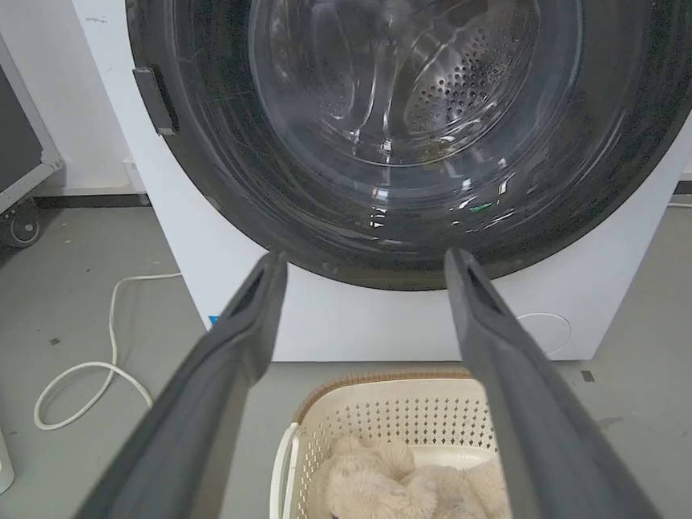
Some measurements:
How much more depth does the point at (x=99, y=401) have than the point at (x=211, y=49)? Reply in plain English.
Answer:
I'd say 32.6 centimetres.
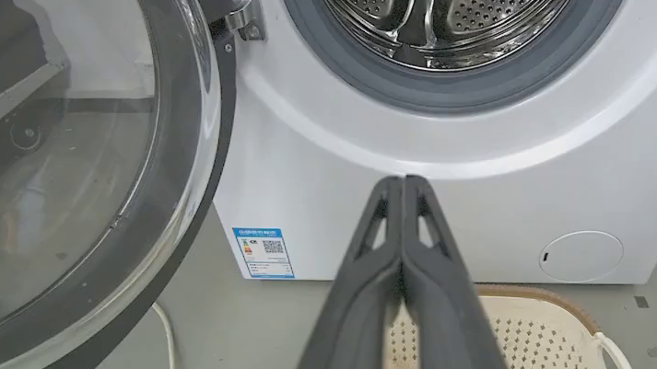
How much more depth does the point at (x=519, y=165) have than the point at (x=179, y=233)? Reply in plain English.
Answer:
I'd say 15.1 centimetres.
